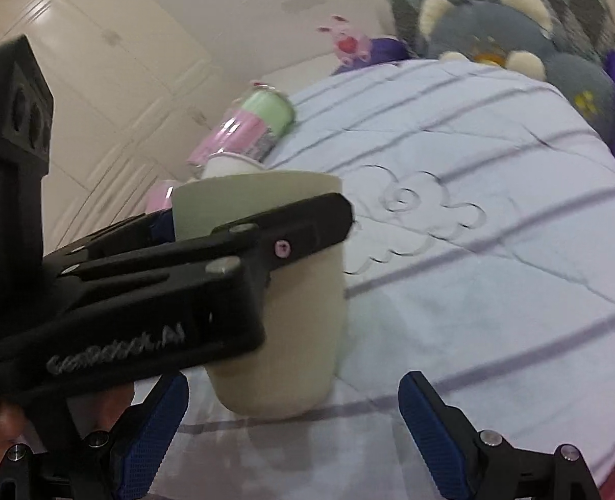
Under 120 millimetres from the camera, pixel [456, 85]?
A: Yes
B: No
B: No
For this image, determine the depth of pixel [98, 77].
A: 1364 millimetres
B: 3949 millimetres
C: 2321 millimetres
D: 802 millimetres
A: 1364 millimetres
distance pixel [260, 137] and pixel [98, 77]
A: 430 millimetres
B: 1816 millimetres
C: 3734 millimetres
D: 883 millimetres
B: 1816 millimetres
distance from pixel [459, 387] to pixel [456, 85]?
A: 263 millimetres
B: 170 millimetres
A: 263 millimetres
